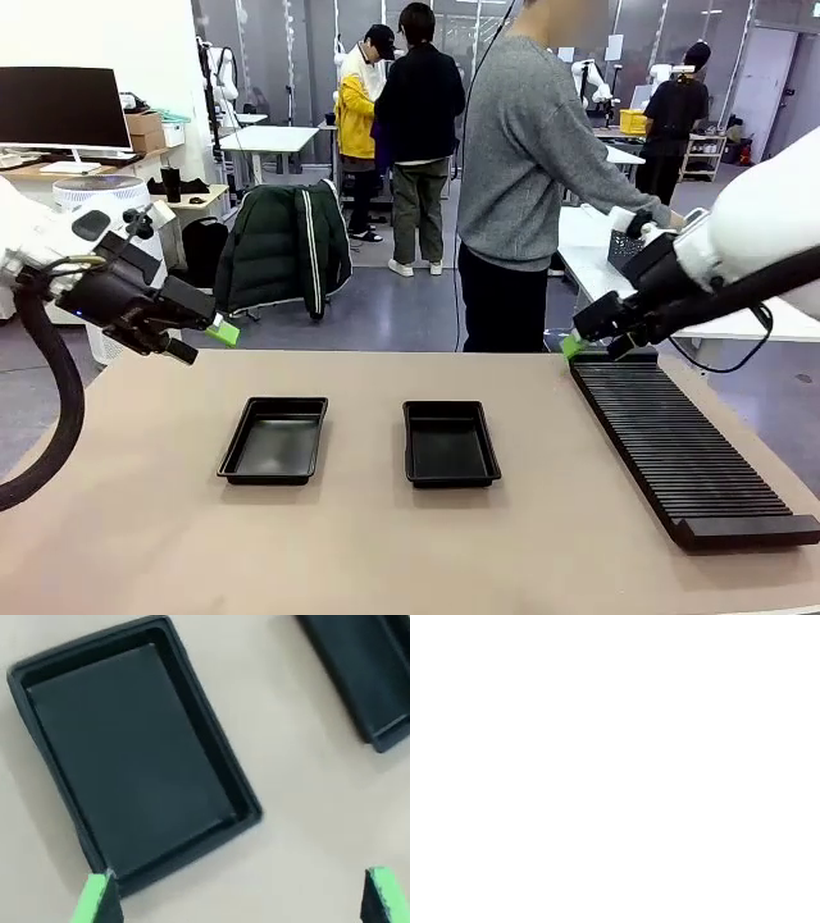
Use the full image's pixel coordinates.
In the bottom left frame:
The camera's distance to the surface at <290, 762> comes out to 415 millimeters.
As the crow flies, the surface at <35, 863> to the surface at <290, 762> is 237 millimeters.
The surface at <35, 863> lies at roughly 328 millimeters from the camera.
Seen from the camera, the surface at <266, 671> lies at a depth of 423 millimeters.
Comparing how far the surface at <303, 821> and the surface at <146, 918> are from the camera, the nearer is the surface at <146, 918>.
